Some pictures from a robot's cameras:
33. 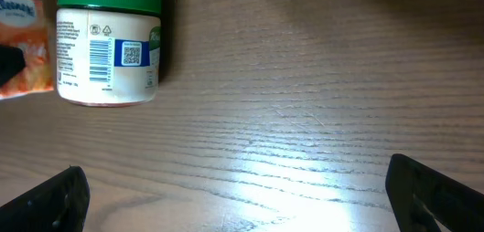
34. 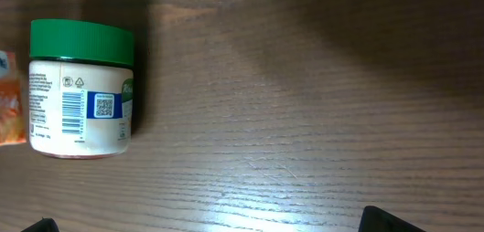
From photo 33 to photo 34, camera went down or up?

up

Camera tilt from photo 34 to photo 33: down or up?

down

